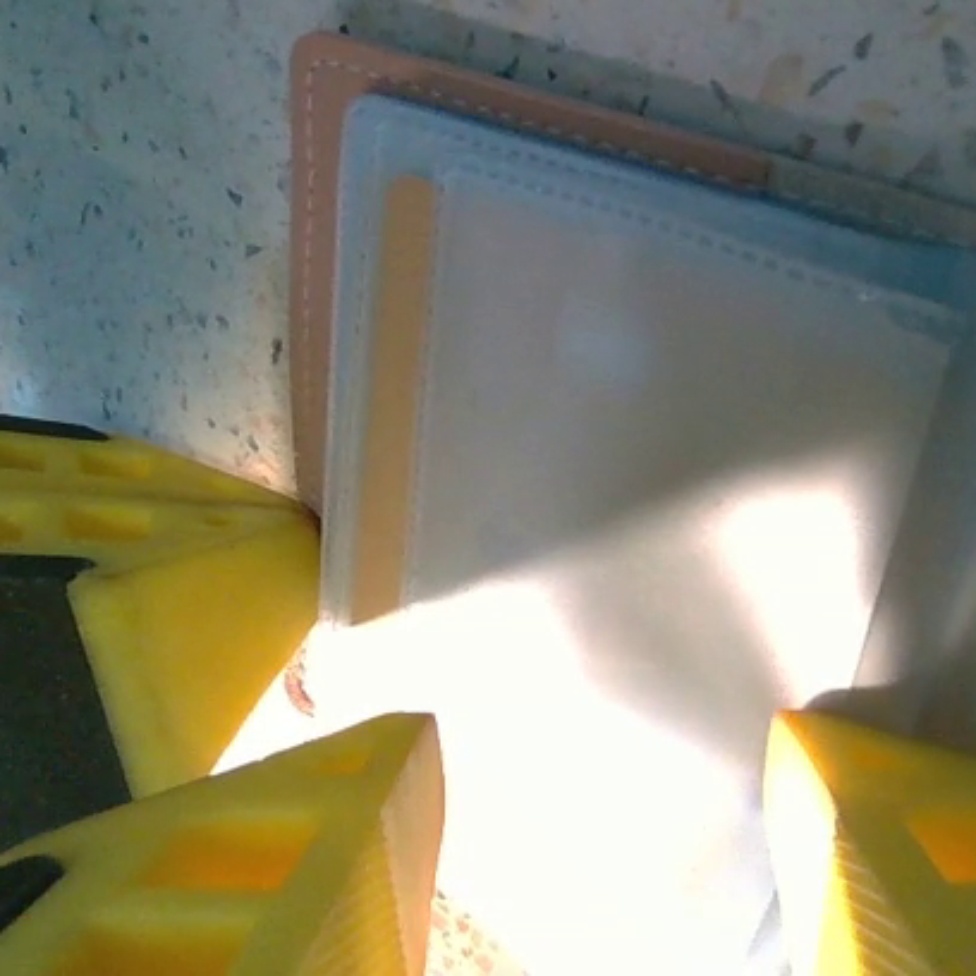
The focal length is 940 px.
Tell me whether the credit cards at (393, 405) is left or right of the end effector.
left
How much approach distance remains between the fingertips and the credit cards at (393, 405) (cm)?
approximately 3.5 centimetres
